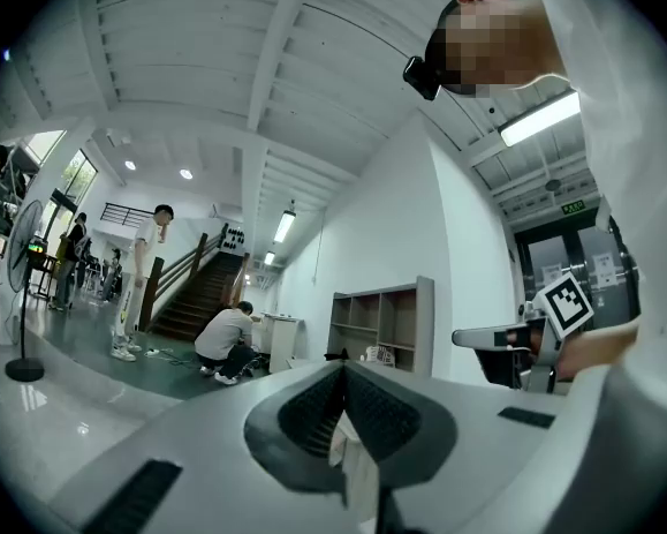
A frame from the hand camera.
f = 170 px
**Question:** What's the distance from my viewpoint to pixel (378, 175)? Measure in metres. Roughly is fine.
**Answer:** 1.53 metres

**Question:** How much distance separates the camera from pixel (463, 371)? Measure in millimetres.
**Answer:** 636 millimetres

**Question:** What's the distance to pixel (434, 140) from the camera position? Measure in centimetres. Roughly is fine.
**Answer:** 109 centimetres

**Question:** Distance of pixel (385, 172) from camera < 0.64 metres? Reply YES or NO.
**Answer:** NO

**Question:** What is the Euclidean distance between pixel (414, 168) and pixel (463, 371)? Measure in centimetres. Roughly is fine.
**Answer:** 131 centimetres

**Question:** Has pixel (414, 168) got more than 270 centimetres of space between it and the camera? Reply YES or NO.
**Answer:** NO

